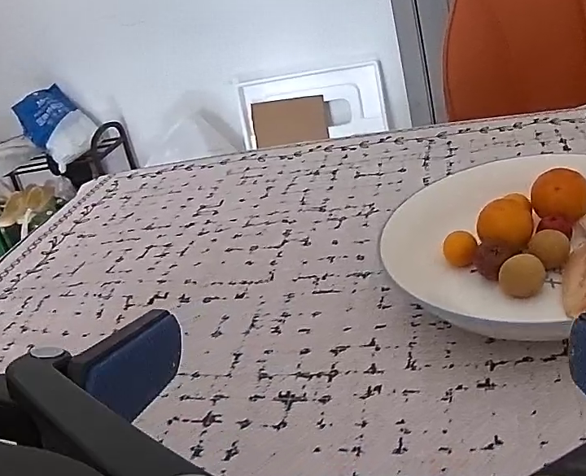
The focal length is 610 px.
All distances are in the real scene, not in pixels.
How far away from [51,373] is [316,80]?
1862 mm

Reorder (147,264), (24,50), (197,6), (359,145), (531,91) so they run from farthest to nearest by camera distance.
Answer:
(24,50), (197,6), (531,91), (359,145), (147,264)

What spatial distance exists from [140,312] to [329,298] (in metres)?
0.15

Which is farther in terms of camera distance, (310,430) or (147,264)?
(147,264)

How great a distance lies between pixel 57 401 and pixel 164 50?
6.671ft

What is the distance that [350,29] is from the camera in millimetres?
1788

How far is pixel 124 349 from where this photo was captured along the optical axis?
0.11m

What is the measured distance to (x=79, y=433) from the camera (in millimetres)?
71

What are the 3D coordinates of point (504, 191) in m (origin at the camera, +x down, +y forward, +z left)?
(-0.033, 0.432, -0.156)

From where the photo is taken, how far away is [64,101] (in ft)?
6.83

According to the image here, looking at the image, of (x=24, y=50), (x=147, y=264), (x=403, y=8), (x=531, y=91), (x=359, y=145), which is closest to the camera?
(x=147, y=264)

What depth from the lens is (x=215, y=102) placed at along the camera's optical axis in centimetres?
200.6

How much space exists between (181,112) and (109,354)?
6.664 ft

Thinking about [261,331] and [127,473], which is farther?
[261,331]

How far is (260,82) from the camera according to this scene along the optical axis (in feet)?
6.33

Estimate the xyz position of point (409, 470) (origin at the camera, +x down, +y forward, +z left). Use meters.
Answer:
(0.111, 0.269, -0.052)

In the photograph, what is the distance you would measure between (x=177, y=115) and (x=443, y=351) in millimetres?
1859

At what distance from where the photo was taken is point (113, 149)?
6.774 feet

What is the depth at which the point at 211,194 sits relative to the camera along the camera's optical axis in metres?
0.62

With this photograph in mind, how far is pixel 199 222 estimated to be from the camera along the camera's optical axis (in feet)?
1.87

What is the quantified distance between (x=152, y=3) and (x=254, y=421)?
1.85 m

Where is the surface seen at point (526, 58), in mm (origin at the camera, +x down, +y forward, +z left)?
(-258, 805, -335)
